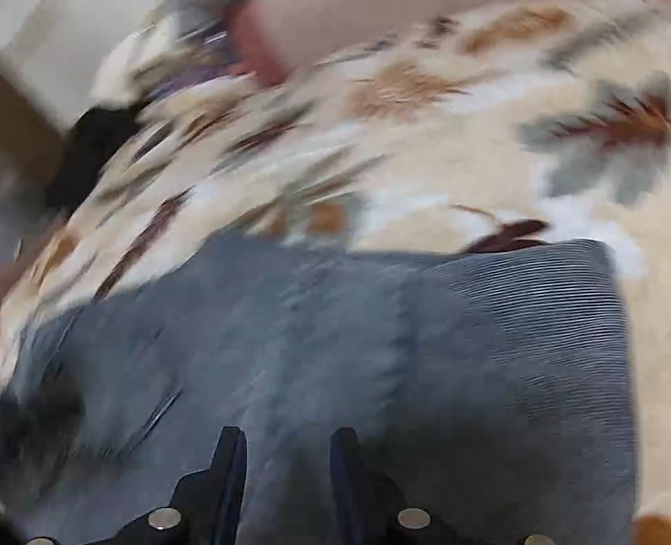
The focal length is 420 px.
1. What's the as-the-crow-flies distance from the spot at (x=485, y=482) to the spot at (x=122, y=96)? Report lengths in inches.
approx. 37.3 inches
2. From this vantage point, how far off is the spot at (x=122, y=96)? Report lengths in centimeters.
approx. 77.8 centimeters
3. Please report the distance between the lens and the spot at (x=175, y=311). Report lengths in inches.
approx. 10.7 inches
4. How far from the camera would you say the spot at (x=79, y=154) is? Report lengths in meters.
approx. 0.781 meters
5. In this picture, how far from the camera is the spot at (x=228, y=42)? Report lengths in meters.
approx. 0.690 meters
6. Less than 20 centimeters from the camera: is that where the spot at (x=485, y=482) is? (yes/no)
yes
